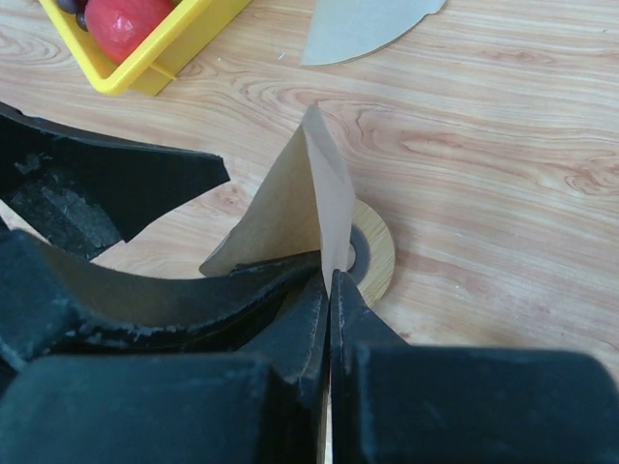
what depth is the brown paper coffee filter at (x=297, y=208) at
Give it in centimetres.
Answer:
13.6 centimetres
Depth reading at the surface at (x=17, y=67)? Give it in centimetres.
Answer:
48.6 centimetres
Range to the surface at (x=77, y=72)? Give it in centimetres.
Answer:
45.7 centimetres
i need the depth for the surface at (x=142, y=214)
Give it in centimetres.
Answer:
18.5 centimetres
From the camera's point of view, which is nearer: the surface at (x=223, y=306) or the surface at (x=402, y=135)?
Answer:
The surface at (x=223, y=306)
Say the depth of the surface at (x=2, y=169). Give it in centimetres.
Answer:
13.9 centimetres
